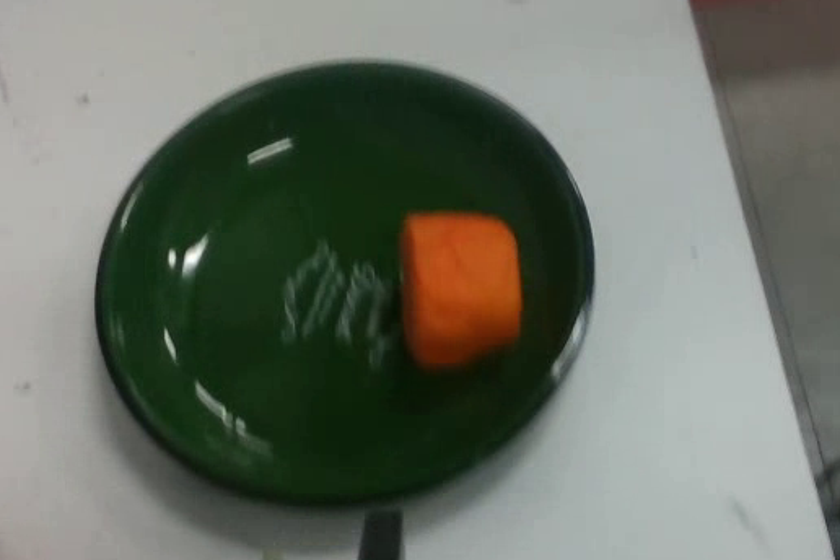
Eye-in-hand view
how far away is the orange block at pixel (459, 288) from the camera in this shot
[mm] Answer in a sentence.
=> The orange block at pixel (459, 288) appears at a camera distance of 396 mm.
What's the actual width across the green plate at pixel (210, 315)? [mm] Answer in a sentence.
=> The estimated width of the green plate at pixel (210, 315) is 213 mm.
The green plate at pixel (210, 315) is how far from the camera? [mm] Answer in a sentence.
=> From the viewpoint of this photo, the green plate at pixel (210, 315) is 446 mm away.
